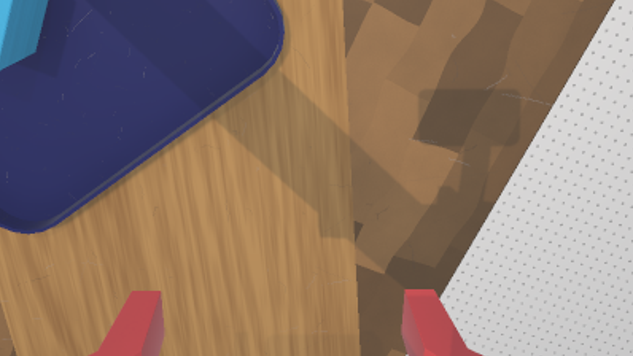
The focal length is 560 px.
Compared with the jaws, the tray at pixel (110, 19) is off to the left.
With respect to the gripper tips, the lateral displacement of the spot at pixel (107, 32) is 4 inches left.
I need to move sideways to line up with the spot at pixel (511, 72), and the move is 6 inches right.
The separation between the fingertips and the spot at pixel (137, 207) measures 10 inches.
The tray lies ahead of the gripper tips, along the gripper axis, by 9 inches.
